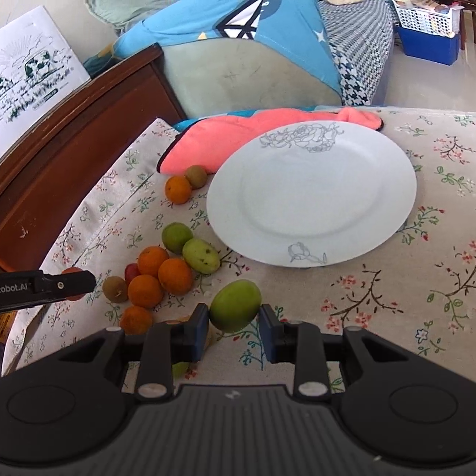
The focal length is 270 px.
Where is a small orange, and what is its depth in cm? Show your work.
Pixel: (177, 187)
Endpoints: (178, 175), (178, 204)
Size in the image = 204 − 175 = 29 px
Physical size ≈ 3.4 cm
Depth = focal length × physical size ÷ size in the image = 270 × 3.4 ÷ 29 = 31.7 cm
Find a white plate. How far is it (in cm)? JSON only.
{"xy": [316, 192], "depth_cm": 24.4}
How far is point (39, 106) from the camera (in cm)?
31.6
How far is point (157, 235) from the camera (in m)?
0.30
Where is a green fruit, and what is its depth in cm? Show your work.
Pixel: (234, 306)
Endpoints: (215, 326), (256, 285)
Size in the image = √((256 − 215)² + (326 − 285)²) = 58 px
Physical size ≈ 3.2 cm
Depth = focal length × physical size ÷ size in the image = 270 × 3.2 ÷ 58 = 14.9 cm
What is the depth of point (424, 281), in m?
0.16
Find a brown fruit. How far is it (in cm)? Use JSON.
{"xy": [114, 288], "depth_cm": 24.4}
